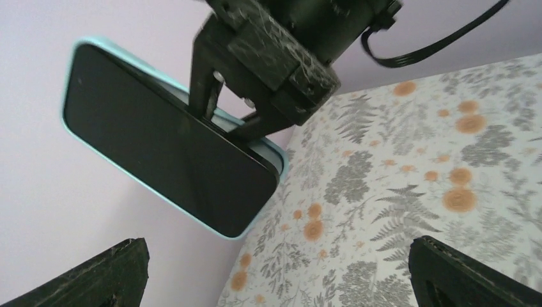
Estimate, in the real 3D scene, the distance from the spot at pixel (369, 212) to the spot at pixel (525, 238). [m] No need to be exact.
0.20
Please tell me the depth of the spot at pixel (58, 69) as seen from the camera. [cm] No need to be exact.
37
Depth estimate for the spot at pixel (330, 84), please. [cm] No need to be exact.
12
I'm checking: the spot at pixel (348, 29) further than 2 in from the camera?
yep
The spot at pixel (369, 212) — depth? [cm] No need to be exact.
47
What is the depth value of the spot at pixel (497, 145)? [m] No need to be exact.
0.42
